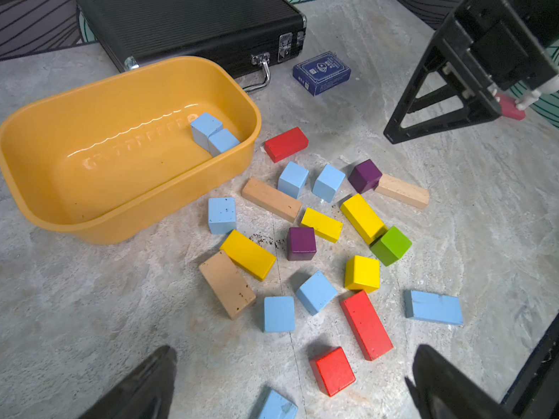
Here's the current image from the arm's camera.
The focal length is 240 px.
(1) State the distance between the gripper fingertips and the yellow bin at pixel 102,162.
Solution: 33.7 cm
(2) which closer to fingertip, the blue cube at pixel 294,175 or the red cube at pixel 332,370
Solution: The red cube
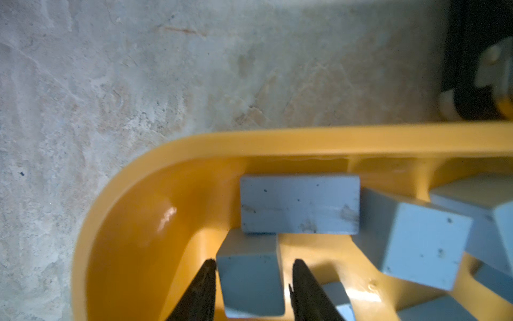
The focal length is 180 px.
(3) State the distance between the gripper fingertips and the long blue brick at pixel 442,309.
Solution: 10.4 cm
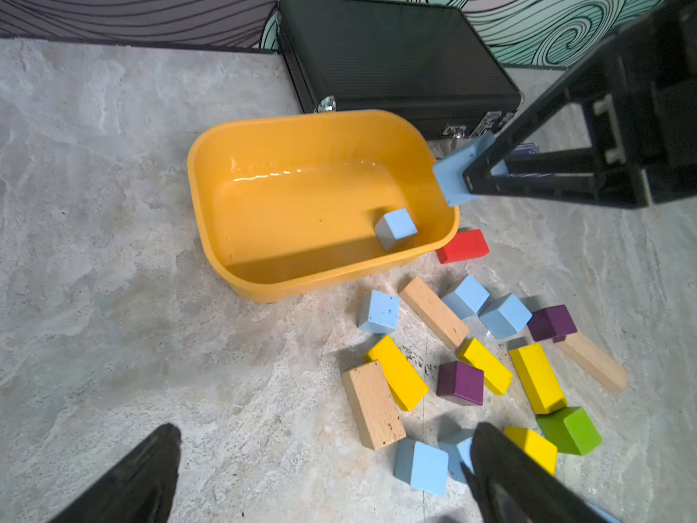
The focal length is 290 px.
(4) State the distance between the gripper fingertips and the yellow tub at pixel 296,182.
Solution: 28.4 cm
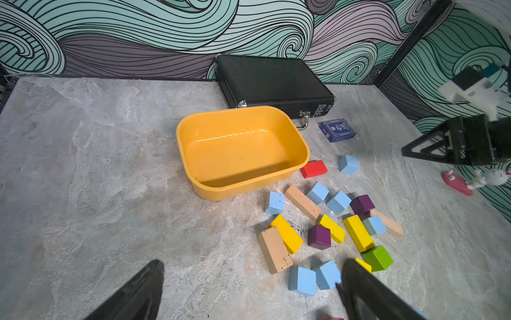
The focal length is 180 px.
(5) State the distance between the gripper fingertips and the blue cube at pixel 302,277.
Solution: 21.8 cm
